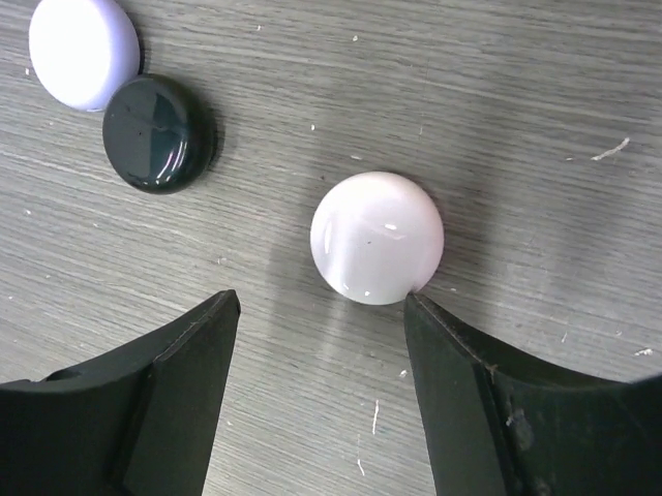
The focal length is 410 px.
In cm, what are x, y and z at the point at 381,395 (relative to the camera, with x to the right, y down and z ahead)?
(2.4, 6.1, 17.4)

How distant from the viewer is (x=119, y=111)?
6.52 inches

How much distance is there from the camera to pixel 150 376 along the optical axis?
0.079 metres

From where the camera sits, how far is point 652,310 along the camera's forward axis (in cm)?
14.0

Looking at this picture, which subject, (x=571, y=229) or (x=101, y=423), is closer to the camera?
(x=101, y=423)

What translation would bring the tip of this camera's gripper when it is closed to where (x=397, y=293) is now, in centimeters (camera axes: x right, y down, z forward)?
(2.9, -0.2, 0.3)

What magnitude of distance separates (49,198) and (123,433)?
186 millimetres

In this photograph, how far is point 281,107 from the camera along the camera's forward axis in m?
0.165

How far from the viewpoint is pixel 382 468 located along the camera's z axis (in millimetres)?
179

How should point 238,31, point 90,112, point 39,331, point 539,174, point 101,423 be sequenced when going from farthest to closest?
1. point 39,331
2. point 90,112
3. point 238,31
4. point 539,174
5. point 101,423

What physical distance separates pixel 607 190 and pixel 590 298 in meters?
0.038

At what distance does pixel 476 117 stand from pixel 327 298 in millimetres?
91

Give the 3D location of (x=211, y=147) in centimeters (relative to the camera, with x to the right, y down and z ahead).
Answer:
(-4.8, -4.4, 17.0)

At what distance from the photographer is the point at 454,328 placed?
0.347ft

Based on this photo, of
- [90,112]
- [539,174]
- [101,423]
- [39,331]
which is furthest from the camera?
[39,331]

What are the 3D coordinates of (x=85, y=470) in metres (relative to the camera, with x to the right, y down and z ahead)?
(-0.037, 0.033, 0.062)

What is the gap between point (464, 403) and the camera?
8.7 cm

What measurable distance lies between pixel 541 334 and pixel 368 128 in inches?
4.01

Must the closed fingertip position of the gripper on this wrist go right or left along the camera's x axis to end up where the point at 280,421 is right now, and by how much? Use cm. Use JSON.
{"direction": "left", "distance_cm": 1.9}

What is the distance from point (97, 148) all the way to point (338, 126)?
0.120 metres

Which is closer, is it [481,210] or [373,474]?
[481,210]

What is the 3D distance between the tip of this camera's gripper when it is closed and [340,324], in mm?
29

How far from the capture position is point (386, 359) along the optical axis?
0.170 meters

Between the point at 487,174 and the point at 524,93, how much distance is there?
30mm

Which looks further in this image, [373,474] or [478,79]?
[373,474]

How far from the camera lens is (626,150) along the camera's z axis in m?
0.134

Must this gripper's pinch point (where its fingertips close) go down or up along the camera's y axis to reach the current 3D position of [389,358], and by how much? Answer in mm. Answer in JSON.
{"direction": "down", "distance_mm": 26}
